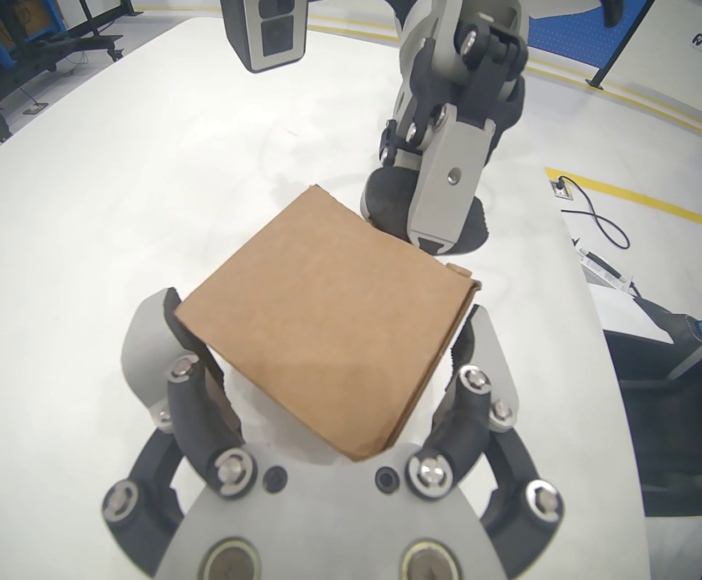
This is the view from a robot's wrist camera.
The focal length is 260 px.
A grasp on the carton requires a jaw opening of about 8.6 cm.
